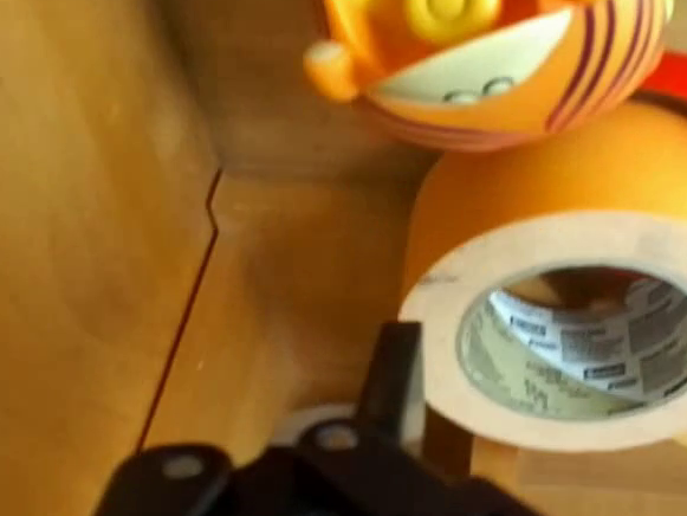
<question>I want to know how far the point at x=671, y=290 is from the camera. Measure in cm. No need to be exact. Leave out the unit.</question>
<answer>29</answer>
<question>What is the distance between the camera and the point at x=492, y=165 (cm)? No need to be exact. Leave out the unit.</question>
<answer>24</answer>
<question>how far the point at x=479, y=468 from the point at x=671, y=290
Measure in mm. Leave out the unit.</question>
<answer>97</answer>
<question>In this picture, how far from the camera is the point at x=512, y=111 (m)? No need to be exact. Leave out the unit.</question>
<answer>0.19</answer>
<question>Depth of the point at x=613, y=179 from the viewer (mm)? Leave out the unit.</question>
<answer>221</answer>
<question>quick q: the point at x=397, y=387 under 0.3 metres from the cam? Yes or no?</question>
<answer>Yes</answer>
